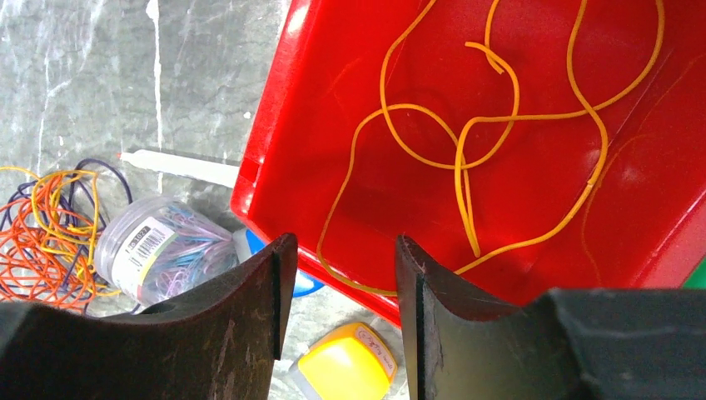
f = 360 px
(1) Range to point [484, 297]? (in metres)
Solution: Along the camera's viewing axis, point [484, 297] is 0.081 m out.
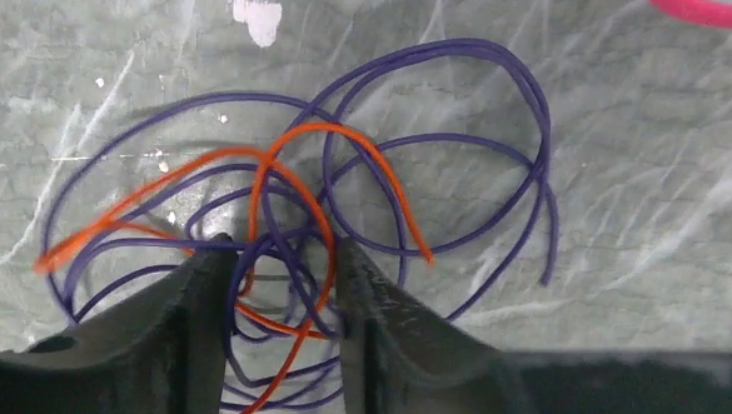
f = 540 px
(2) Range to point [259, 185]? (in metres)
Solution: Along the camera's viewing axis, point [259, 185] is 0.147 m out.
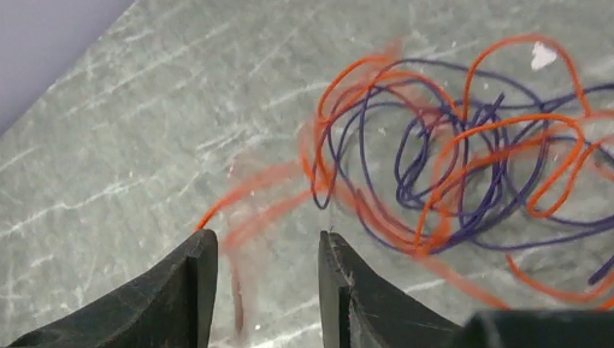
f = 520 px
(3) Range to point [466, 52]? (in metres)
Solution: Along the camera's viewing axis, point [466, 52] is 0.271 m out.
